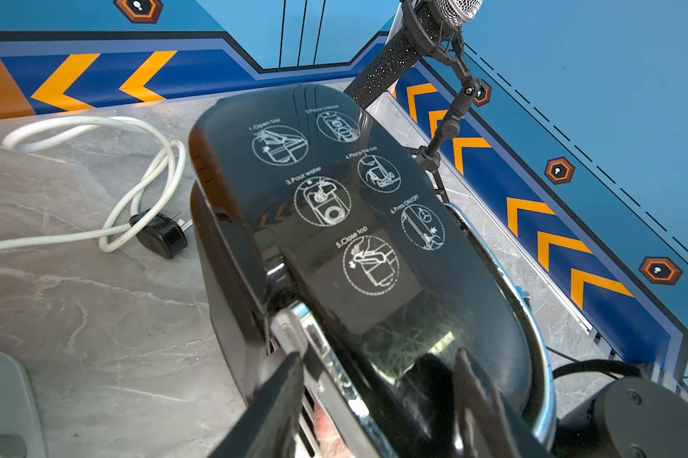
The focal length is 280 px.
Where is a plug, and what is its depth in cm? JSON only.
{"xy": [161, 236], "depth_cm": 27.2}
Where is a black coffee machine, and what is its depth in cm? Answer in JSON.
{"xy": [381, 342], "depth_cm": 9.4}
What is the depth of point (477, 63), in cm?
54.6
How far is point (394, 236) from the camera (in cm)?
11.9
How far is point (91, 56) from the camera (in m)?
0.346
